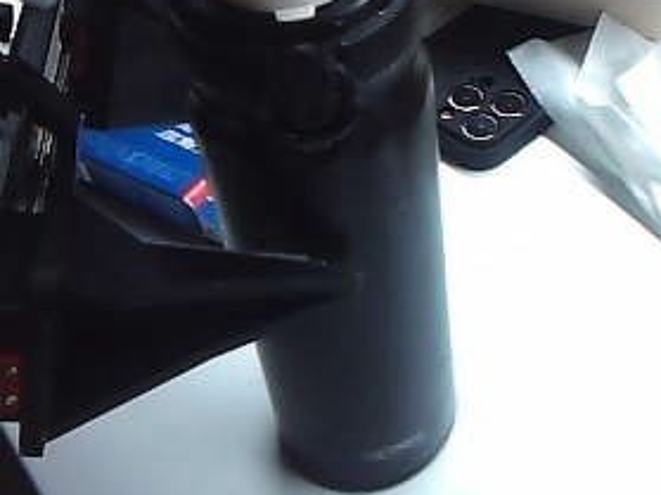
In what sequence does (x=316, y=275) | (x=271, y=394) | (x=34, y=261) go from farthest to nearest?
1. (x=271, y=394)
2. (x=316, y=275)
3. (x=34, y=261)

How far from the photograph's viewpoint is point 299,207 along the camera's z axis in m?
0.271

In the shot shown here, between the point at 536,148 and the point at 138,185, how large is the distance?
0.171m

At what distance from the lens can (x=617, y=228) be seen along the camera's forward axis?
44.0cm

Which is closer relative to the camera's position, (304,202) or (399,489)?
(304,202)

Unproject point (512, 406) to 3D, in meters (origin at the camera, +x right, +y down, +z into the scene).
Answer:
(0.066, 0.058, 0.396)

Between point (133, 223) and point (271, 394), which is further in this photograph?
point (133, 223)

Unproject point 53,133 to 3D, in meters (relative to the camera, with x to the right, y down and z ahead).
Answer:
(-0.070, -0.030, 0.285)

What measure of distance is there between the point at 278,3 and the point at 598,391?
0.733ft

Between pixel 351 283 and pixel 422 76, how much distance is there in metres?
0.061

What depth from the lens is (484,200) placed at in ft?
1.505

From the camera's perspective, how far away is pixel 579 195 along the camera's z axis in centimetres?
45.4

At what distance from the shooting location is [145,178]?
454 mm

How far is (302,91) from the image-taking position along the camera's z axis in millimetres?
241

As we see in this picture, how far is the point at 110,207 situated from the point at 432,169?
23.5 cm

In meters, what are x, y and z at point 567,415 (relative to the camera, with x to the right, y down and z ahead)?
(0.085, 0.061, 0.391)

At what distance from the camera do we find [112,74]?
1.048ft

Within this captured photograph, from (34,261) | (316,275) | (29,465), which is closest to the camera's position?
(34,261)

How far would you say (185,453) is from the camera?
404 millimetres

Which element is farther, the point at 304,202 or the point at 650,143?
the point at 650,143

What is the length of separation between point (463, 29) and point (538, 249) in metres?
0.133

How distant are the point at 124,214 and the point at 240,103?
0.799 feet

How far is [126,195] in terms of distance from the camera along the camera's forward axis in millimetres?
472
